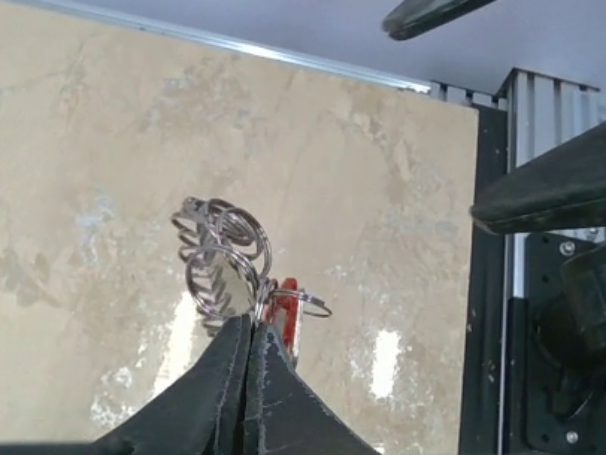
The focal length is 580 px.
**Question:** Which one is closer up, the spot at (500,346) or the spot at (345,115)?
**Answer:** the spot at (500,346)

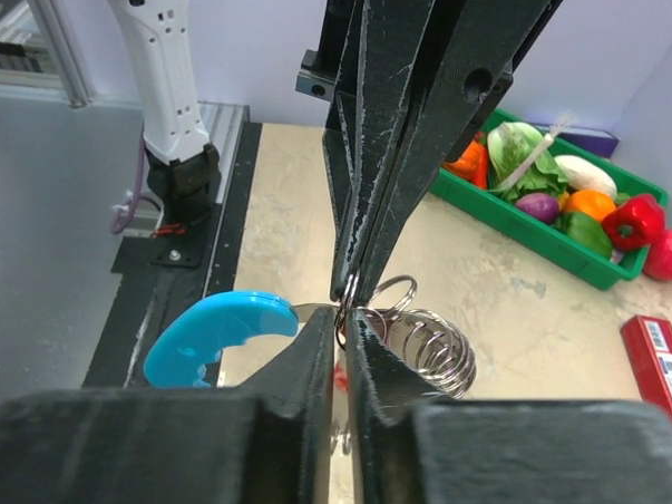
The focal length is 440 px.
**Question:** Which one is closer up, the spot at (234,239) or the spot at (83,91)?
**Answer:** the spot at (234,239)

